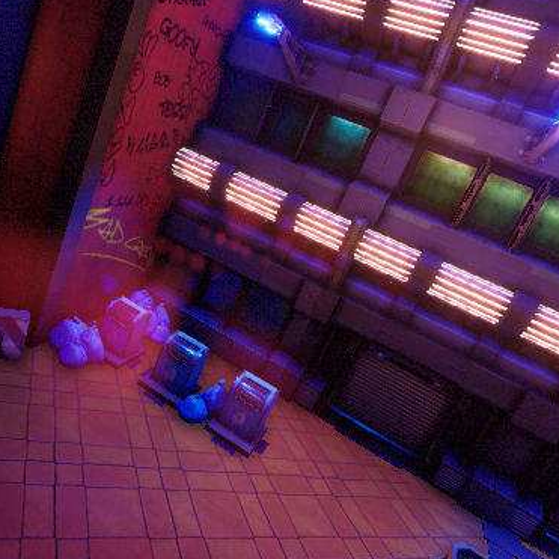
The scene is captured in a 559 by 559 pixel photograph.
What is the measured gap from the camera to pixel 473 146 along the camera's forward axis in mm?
10367

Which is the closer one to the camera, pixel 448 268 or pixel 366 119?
pixel 448 268

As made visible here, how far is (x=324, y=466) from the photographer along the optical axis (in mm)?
10597

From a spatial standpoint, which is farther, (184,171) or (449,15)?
(184,171)

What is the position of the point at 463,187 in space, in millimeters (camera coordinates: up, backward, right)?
(2071, -11215, 3945)

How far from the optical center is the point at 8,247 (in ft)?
31.6

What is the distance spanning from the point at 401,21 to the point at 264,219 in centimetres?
500

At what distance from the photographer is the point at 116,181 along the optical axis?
32.6 feet

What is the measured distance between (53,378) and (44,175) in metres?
4.07

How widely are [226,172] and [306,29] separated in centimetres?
388

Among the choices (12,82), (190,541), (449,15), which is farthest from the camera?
(449,15)

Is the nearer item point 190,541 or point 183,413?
point 190,541

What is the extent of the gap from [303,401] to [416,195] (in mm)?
5637

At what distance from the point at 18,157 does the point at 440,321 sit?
32.2 feet

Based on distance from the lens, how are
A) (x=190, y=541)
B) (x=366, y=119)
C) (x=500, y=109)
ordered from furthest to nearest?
(x=366, y=119)
(x=500, y=109)
(x=190, y=541)

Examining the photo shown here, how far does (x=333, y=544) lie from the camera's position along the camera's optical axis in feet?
28.5

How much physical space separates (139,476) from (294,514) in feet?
9.34

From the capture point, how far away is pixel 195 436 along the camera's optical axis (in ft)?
31.3

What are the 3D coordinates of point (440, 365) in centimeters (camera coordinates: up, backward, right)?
(-182, -1129, 340)

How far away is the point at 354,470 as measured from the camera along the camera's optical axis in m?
11.0

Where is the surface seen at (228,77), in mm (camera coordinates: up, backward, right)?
(5246, -12094, -1371)

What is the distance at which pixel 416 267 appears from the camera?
34.3 feet

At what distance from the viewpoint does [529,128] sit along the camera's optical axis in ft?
33.8
